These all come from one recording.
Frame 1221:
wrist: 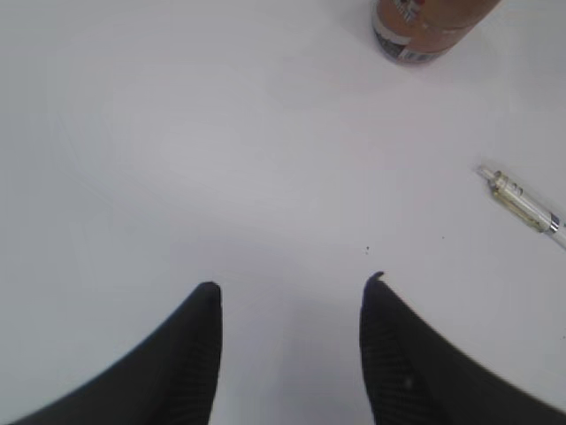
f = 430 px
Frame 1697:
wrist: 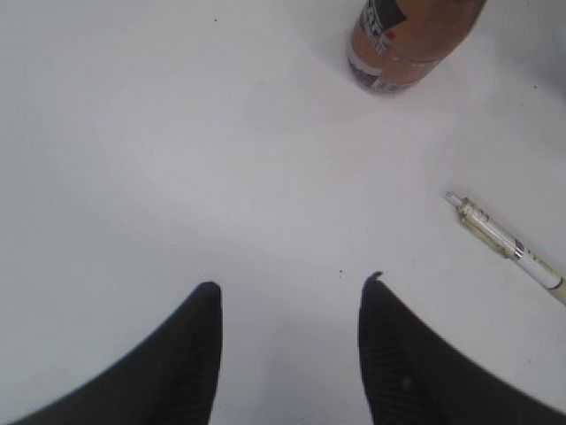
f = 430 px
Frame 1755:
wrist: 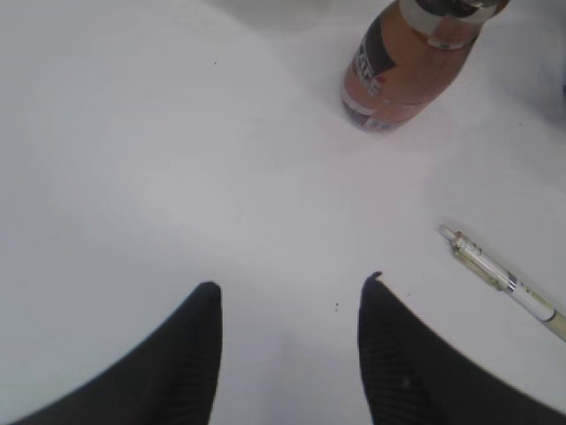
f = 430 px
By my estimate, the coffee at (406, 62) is 22.7 centimetres from the camera.
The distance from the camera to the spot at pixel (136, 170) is 29.3 centimetres.
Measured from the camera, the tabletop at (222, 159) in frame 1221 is 28.3 centimetres away.
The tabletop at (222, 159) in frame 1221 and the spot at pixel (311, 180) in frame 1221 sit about 6.0 centimetres from each other.
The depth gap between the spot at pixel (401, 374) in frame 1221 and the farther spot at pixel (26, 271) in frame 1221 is 18.8 centimetres.
